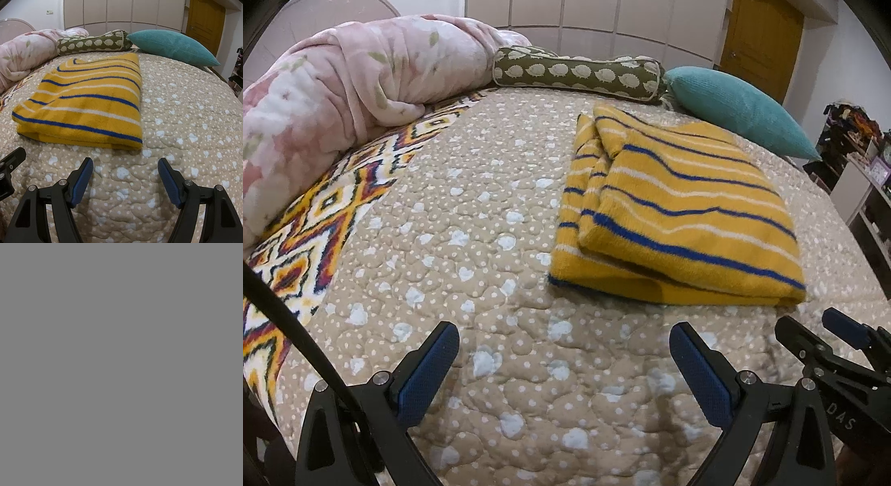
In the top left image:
(1) Estimate the distance between the camera and the surface at (x=71, y=175).
Solution: 3.1 inches.
(2) I'd like the distance from the camera to the surface at (x=212, y=68).
Solution: 83.2 inches.
(3) Compute the norm of the vector from the surface at (x=71, y=175) to the beige dotted bedspread at (x=192, y=121).
Solution: 8.0 inches.
(4) Give the 3D distance separating the surface at (x=212, y=68) and the surface at (x=39, y=69).
Solution: 137.4 inches.
(5) What is the distance between the camera and the beige dotted bedspread at (x=192, y=121)?
Solution: 7.1 inches.
(6) Which is nearer to the camera, would you say: the surface at (x=39, y=69) or the surface at (x=59, y=66)?
Solution: The surface at (x=59, y=66).
(7) Estimate the distance between the camera and the surface at (x=64, y=155).
Solution: 5.4 inches.
(8) How much distance separates the camera from the surface at (x=106, y=86)?
Solution: 5.8 inches.
